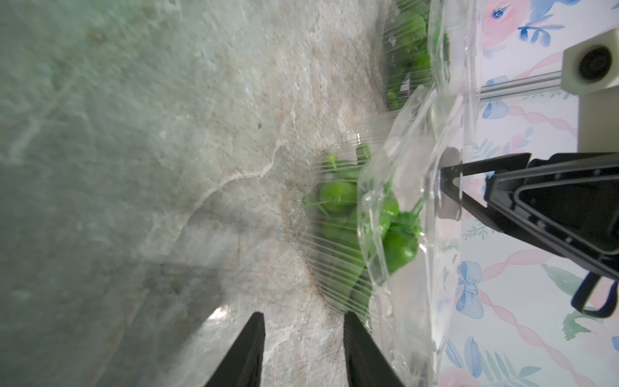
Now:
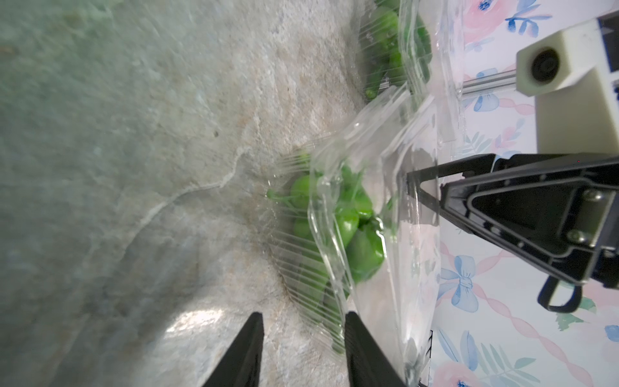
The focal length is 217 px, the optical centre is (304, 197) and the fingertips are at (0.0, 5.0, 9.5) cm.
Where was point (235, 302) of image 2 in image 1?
[268, 289]
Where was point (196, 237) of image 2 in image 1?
[239, 223]
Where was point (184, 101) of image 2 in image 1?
[234, 92]
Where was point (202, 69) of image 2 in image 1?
[250, 63]
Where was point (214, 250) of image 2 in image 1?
[253, 238]
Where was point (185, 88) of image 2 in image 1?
[235, 80]
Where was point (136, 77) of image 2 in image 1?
[197, 67]
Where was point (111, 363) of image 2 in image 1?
[164, 338]
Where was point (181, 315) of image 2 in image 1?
[223, 298]
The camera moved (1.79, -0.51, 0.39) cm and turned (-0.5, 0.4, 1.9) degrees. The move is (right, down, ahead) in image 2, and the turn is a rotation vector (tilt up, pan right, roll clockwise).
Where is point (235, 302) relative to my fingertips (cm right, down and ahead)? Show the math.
Same point in image 1: (268, 289)
Lens distortion: small
Without the rotation = (268, 289) rotated by (0.5, -0.4, -1.9) degrees = (270, 288)
Disparity in x = 270 - 235 = 35 px
Pixels from centre = 270 - 304 = -34 px
Depth = (focal length * move right - pixels from centre * move ahead) / disparity = (217 * 1.79 - (-34) * 0.39) / 35 = (388.43 - (-13.26)) / 35 = 401.69 / 35 = 11.5 cm
Right of the camera ~ -3.7 cm
Down from the camera ~ 5.2 cm
From the fingertips = (right, down, depth) - fingertips = (-3.7, 5.2, 11.5) - (0.0, 5.0, 9.5) = (-3.7, 0.2, 2.0) cm
Would the fingertips close on that exact spot? no
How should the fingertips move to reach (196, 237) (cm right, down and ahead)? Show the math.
Same point in image 1: (239, 223)
Lens distortion: small
Without the rotation = (239, 223) rotated by (0.5, -0.4, -1.9) degrees = (238, 223)
Disparity in x = 238 - 196 = 42 px
Pixels from centre = 238 - 304 = -66 px
Depth = (focal length * move right - pixels from centre * move ahead) / disparity = (217 * 1.79 - (-66) * 0.39) / 42 = (388.43 - (-25.74)) / 42 = 414.17 / 42 = 9.9 cm
Right of the camera = (x - centre x) * depth / focal length = (196 - 304) * 9.9 / 217 = -4.9 cm
Down from the camera = (y - centre y) * depth / focal length = (237 - 197) * 9.9 / 217 = 1.8 cm
From the fingertips = (right, down, depth) - fingertips = (-4.9, 1.8, 9.9) - (0.0, 5.0, 9.5) = (-4.9, -3.2, 0.4) cm
Would the fingertips close on that exact spot? no
